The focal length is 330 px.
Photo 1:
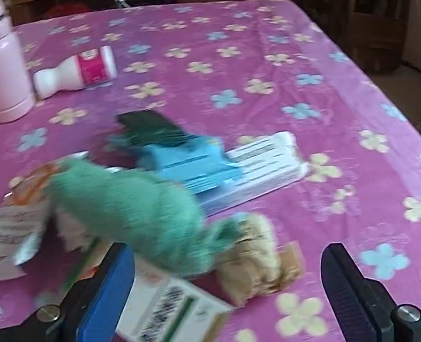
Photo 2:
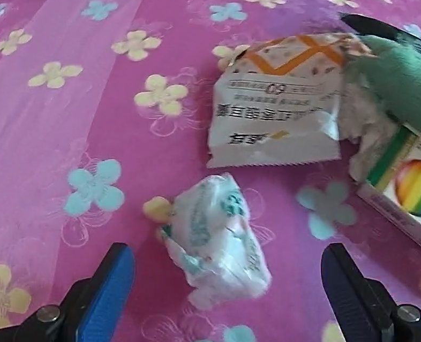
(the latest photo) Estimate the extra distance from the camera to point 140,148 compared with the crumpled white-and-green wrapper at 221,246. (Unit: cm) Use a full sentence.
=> The extra depth of point 140,148 over the crumpled white-and-green wrapper at 221,246 is 7.0 centimetres.
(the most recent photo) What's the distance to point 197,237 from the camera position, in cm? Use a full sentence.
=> The camera sees point 197,237 at a depth of 13.8 centimetres.
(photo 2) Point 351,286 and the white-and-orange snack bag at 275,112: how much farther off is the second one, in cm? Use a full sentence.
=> Behind point 351,286, at a greater camera distance, sits the white-and-orange snack bag at 275,112, by 10.5 centimetres.
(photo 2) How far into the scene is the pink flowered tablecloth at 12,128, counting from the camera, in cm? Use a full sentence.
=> The estimated depth of the pink flowered tablecloth at 12,128 from the camera is 19.9 centimetres.
